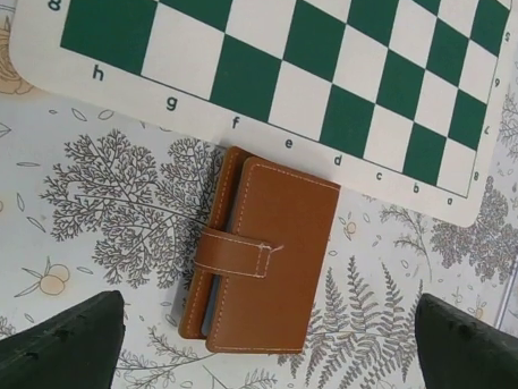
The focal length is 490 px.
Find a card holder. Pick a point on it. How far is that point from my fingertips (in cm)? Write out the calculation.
Where the fingertips would meet: at (265, 301), depth ≈ 14.9 cm
Card holder: at (257, 262), depth ≈ 25.9 cm
Ahead = object depth − fingertip depth = 25.9 − 14.9 = 11.0 cm
Right of the fingertips ≈ -0.5 cm
Down from the fingertips ≈ -0.7 cm
Total distance = √(ahead² + right² + down²) = √(11.0² + (-0.5)² + (-0.7)²) = 11.0 cm
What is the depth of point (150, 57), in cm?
23.4
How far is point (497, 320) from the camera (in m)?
0.420
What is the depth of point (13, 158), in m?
0.211
